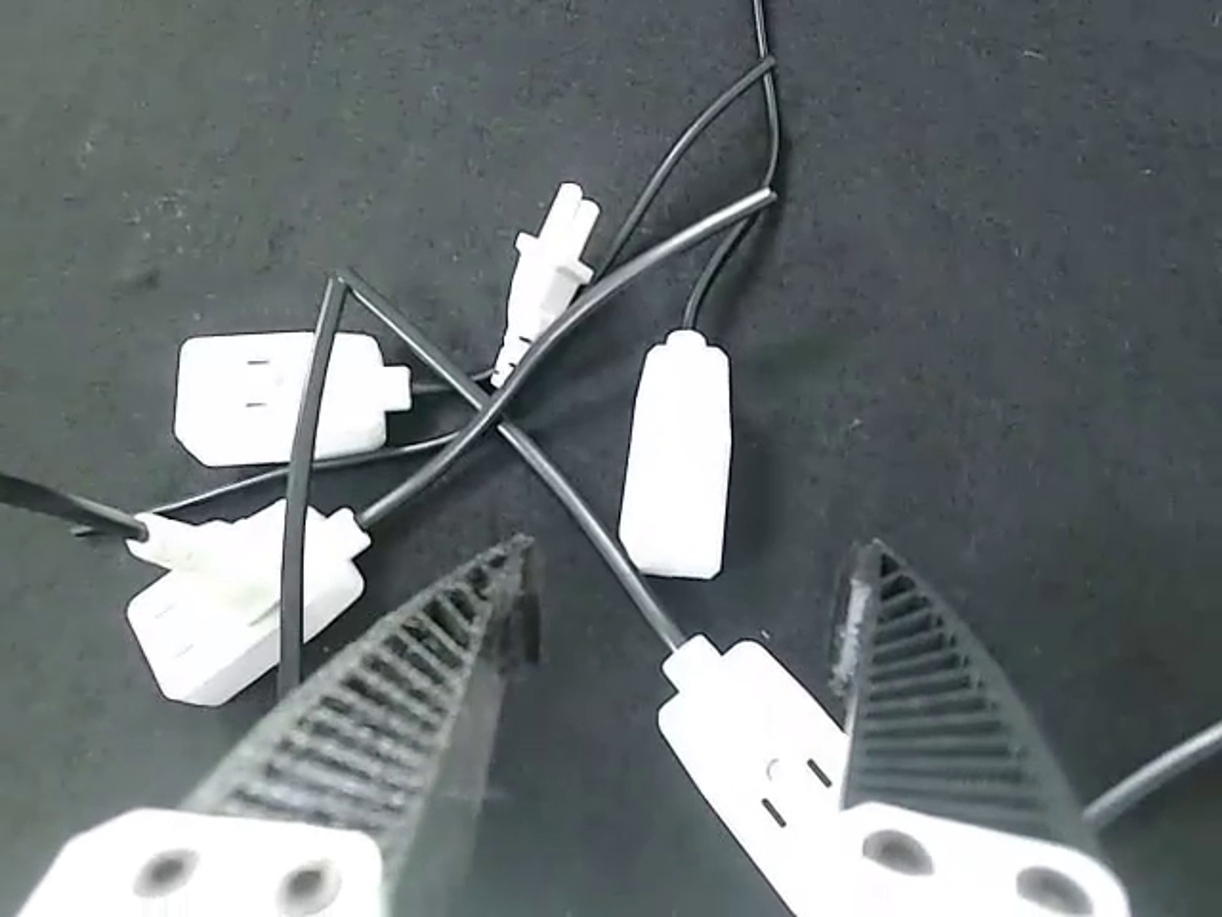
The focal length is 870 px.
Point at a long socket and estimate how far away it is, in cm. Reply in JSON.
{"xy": [678, 455], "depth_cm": 18.7}
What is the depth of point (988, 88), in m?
0.228
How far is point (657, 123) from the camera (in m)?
0.245
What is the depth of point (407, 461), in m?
0.228
